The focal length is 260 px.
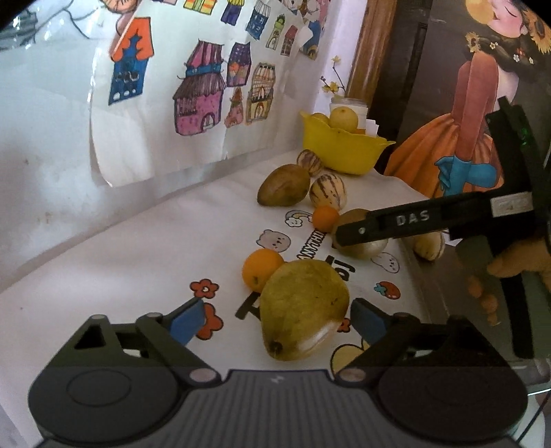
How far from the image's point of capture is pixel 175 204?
27.2 cm

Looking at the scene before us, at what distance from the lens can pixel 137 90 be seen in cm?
17.3

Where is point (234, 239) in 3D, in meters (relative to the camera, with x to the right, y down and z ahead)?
(-0.042, 0.001, 0.248)

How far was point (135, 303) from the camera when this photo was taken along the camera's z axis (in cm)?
15.5

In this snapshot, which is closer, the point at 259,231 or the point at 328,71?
the point at 259,231

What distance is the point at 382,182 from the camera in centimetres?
55.7

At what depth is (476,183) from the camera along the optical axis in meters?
0.68

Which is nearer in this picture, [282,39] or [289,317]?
[289,317]

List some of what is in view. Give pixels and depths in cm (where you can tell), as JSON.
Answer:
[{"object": "small orange", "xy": [260, 274], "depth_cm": 18.2}, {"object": "kiwi", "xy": [362, 246]}, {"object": "white printed tablecloth", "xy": [138, 276], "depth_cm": 17.6}, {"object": "yellow-green mango", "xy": [303, 310], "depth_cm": 13.0}]

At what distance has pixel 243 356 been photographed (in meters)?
0.15

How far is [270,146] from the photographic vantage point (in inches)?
18.53

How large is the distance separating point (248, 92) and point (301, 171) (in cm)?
14.4

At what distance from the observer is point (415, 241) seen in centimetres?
30.9

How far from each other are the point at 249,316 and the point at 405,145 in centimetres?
82.1

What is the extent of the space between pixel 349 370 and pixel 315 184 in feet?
0.95

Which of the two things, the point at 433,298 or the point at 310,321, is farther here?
the point at 433,298

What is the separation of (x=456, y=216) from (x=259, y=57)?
0.33m

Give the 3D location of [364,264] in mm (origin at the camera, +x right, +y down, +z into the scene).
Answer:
(94, 28, 265)
